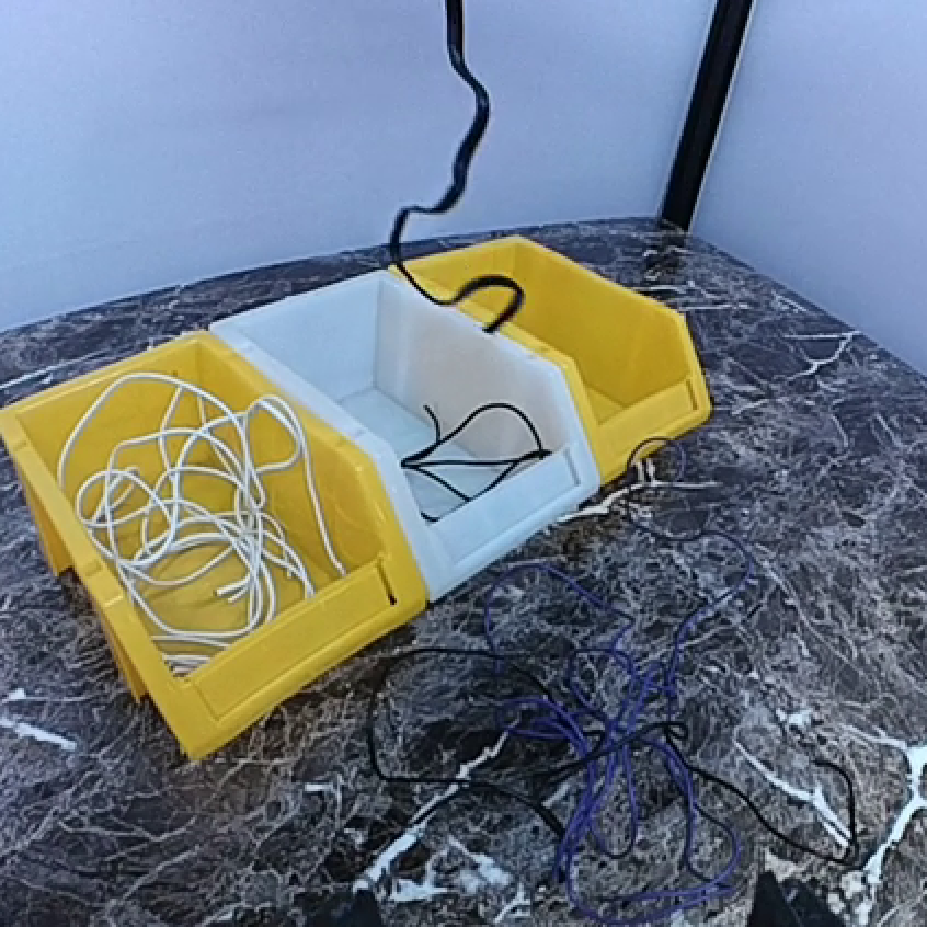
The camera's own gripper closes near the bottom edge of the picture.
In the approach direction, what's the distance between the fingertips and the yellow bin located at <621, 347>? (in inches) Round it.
17 inches
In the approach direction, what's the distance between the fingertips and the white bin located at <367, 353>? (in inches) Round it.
15 inches
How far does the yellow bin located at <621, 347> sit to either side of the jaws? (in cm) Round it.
Right 4 centimeters
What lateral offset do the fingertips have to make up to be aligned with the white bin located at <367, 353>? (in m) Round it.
Left 0.12 meters
